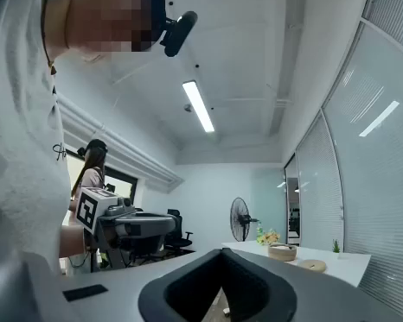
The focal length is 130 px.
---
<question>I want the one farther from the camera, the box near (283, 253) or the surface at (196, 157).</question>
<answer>the surface at (196, 157)</answer>
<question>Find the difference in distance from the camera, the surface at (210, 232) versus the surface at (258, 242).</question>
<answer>about 174 cm</answer>
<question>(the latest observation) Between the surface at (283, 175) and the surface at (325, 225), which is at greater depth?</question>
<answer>the surface at (283, 175)</answer>
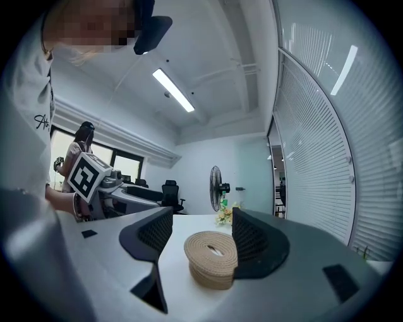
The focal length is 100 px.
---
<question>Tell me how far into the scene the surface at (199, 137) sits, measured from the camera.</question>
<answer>about 318 cm</answer>
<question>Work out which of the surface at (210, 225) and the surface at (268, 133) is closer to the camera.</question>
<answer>the surface at (210, 225)</answer>
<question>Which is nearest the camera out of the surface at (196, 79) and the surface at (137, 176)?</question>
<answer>the surface at (196, 79)</answer>
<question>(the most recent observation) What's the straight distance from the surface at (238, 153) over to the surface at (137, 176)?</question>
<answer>about 302 cm</answer>
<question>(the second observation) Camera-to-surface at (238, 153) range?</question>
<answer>about 243 cm</answer>
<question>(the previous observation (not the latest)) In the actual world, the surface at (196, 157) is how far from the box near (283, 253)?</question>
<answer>about 344 cm</answer>
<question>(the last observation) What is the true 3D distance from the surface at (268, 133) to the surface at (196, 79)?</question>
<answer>about 221 cm</answer>
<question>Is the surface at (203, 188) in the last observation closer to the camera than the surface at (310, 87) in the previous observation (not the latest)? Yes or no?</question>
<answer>no</answer>
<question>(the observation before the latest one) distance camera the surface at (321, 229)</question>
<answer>about 101 cm</answer>
